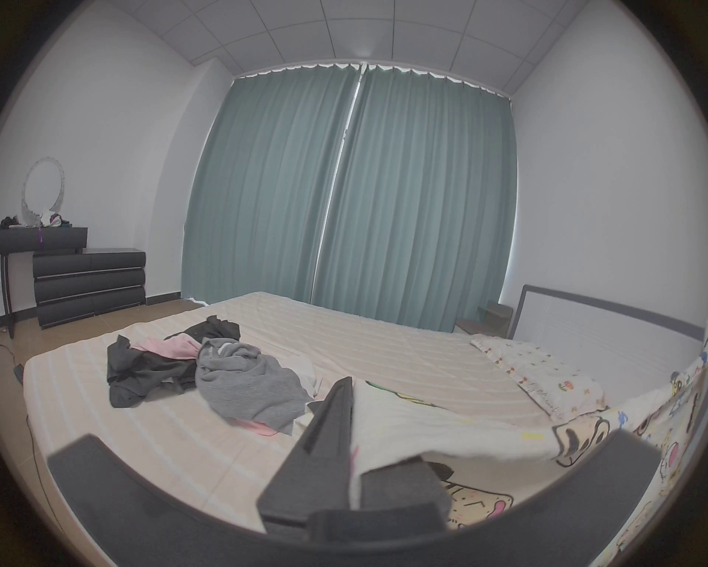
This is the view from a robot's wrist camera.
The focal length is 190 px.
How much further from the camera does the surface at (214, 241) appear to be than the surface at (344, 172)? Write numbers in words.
twenty-three centimetres

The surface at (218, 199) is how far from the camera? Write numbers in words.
one hundred sixty-three centimetres

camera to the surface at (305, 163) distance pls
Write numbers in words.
one hundred forty-nine centimetres

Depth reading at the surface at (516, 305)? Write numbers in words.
one hundred eighteen centimetres

